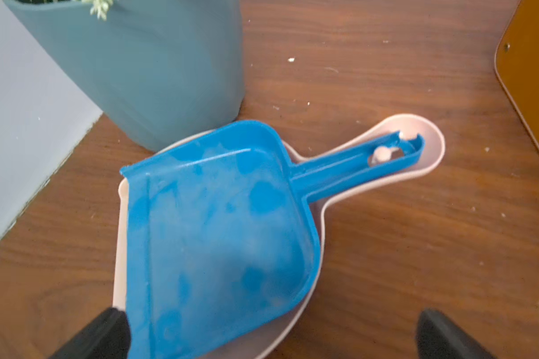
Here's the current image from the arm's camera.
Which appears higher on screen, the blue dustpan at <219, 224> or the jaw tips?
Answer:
the blue dustpan at <219, 224>
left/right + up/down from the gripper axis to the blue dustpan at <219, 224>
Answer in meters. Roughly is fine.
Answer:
left 0.03 meters and down 0.04 meters
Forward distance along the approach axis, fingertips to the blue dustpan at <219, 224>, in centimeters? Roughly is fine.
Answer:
8 centimeters
